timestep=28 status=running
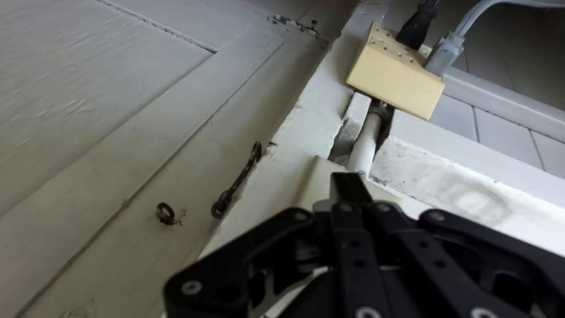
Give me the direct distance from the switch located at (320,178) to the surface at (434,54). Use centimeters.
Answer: ~18.5 cm
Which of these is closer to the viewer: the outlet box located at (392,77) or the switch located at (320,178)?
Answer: the switch
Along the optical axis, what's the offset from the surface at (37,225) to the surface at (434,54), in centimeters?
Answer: ~9.7 cm
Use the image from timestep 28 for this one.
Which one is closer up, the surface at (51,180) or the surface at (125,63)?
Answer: the surface at (51,180)
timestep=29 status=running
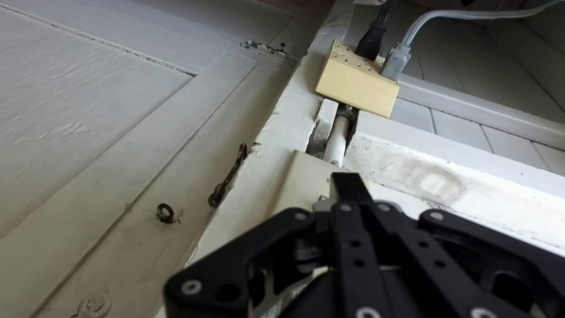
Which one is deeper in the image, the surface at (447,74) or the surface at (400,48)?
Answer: the surface at (447,74)
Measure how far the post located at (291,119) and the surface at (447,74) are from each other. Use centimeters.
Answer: ~51.3 cm
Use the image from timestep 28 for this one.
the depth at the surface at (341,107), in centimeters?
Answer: ~28.9 cm
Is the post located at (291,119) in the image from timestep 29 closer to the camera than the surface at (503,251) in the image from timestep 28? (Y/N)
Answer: N
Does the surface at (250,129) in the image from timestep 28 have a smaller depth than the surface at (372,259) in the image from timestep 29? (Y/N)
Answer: N
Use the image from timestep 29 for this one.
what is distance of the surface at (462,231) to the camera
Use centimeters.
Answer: ~11.0 cm
